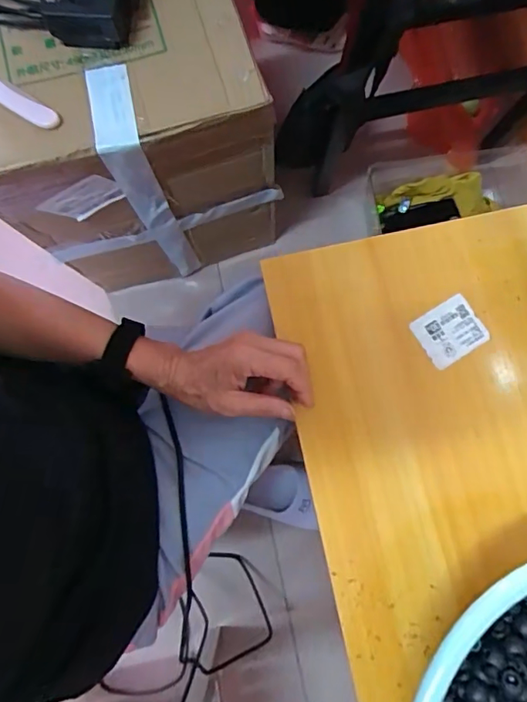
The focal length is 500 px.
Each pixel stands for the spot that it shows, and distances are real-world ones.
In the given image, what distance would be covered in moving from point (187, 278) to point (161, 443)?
51.6cm

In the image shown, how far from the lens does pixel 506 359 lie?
44.5cm

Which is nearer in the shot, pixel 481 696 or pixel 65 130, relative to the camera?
pixel 481 696

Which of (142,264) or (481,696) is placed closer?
(481,696)

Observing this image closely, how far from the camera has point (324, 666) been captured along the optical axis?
2.938ft

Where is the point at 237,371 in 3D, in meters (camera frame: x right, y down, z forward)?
(-0.020, 0.013, 0.404)

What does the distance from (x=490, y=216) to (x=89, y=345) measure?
1.249 ft

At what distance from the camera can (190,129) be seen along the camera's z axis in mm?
501

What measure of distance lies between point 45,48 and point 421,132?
0.755 meters

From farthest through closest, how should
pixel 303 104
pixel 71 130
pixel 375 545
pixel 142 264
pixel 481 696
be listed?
pixel 142 264, pixel 303 104, pixel 71 130, pixel 375 545, pixel 481 696

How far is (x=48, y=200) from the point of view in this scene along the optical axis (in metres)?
0.562

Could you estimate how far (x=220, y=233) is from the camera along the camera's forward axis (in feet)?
2.707

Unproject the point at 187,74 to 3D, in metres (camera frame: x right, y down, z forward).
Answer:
(-0.081, -0.297, 0.500)

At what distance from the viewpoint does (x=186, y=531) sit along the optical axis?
0.494 meters

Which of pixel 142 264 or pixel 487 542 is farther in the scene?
pixel 142 264

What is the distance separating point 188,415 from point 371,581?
20.8 centimetres

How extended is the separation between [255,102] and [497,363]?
0.353 m

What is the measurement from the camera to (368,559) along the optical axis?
17.07 inches

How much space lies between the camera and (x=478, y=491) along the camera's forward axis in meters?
0.440

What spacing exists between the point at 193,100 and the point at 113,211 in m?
0.203

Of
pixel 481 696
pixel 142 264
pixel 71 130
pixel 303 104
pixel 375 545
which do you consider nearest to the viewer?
pixel 481 696

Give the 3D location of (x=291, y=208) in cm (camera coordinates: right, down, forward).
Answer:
(5.8, -29.9, 100.5)

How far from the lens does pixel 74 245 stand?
27.60 inches
